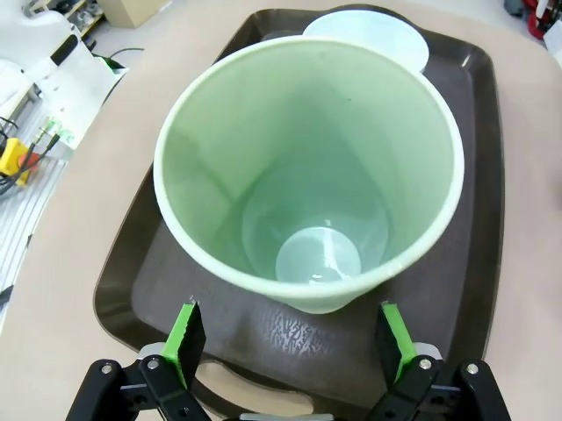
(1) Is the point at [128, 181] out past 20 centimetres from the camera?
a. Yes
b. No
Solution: a
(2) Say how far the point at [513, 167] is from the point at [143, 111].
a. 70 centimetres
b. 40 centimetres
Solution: b
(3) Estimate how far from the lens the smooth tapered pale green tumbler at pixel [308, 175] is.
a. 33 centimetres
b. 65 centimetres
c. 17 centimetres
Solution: c
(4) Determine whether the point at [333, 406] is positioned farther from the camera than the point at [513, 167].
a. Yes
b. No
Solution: b
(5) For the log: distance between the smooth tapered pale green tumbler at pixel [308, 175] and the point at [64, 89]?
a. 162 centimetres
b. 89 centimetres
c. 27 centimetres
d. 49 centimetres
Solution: d
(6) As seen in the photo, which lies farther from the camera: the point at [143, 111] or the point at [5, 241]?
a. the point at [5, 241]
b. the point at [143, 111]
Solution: a
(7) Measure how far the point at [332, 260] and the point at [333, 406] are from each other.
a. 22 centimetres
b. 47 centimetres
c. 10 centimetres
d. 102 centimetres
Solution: c
